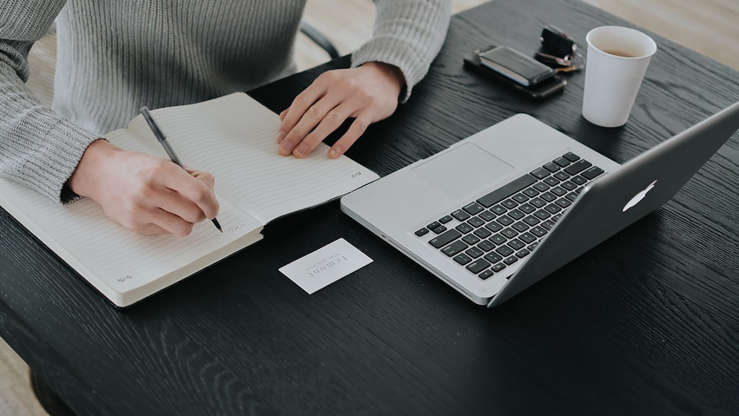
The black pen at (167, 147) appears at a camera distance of 1102 millimeters.
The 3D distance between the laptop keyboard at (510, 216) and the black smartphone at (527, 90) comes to 271 millimeters.
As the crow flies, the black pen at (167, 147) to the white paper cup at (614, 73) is 499 millimeters.
